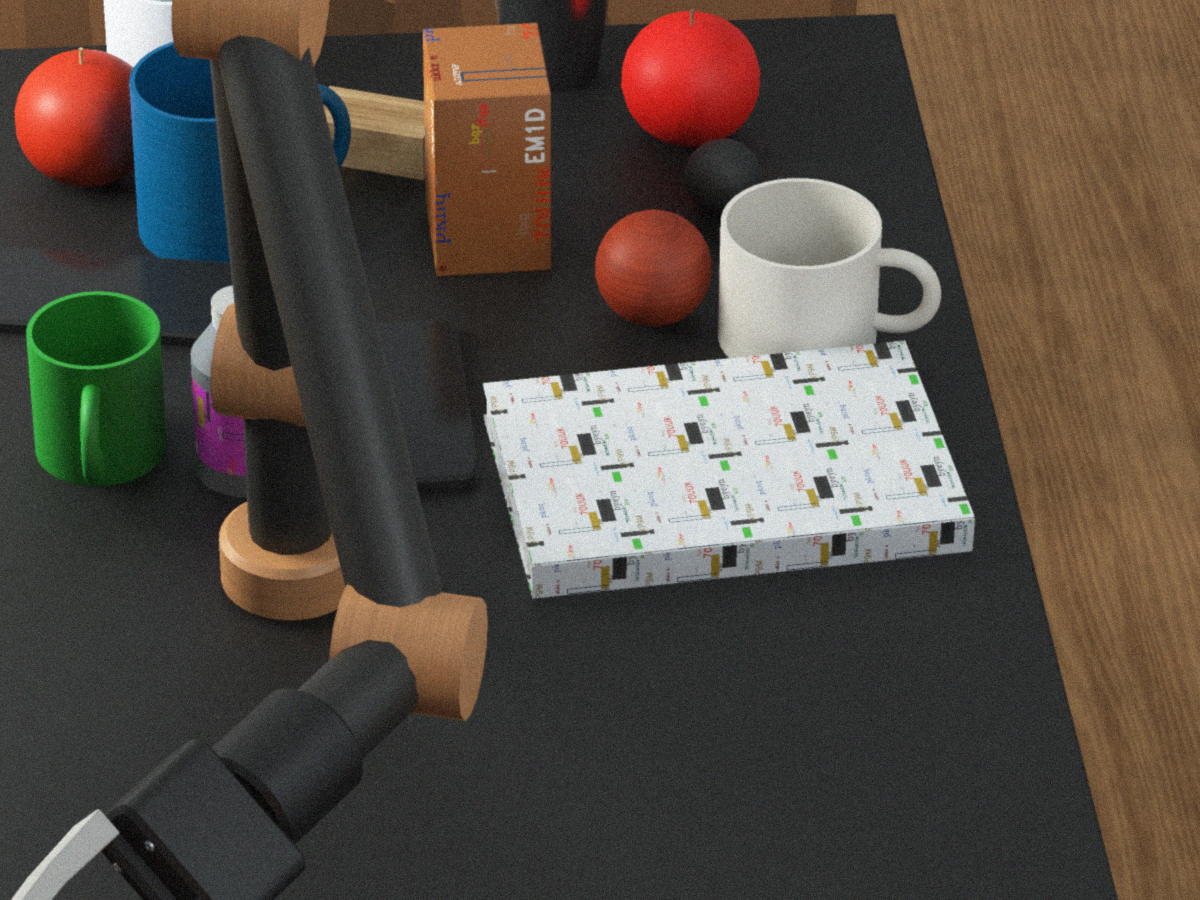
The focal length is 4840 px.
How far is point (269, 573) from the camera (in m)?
2.54
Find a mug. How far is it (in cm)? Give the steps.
Location: (808, 271)
Endpoints: (720, 272), (911, 253)
Size in pixels = sqrt((911 - 720)**2 + (272 - 253)**2) = 192 px
True size ~ 10.8 cm
Depth = focal length * true size / size in pixels = 4840 * 10.8 / 192 = 272.2 cm
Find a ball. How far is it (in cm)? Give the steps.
Location: (653, 268)
Endpoints: (595, 268), (711, 268)
Size in pixels = 711 - 595 = 116 px
True size ~ 6.6 cm
Depth = focal length * true size / size in pixels = 4840 * 6.6 / 116 = 275.4 cm
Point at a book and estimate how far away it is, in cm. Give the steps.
Location: (724, 469)
Endpoints: (504, 491), (945, 443)
Size in pixels = sqrt((945 - 504)**2 + (491 - 443)**2) = 444 px
True size ~ 24.5 cm
Depth = focal length * true size / size in pixels = 4840 * 24.5 / 444 = 267.1 cm
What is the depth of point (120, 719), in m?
2.49
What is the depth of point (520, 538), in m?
2.62
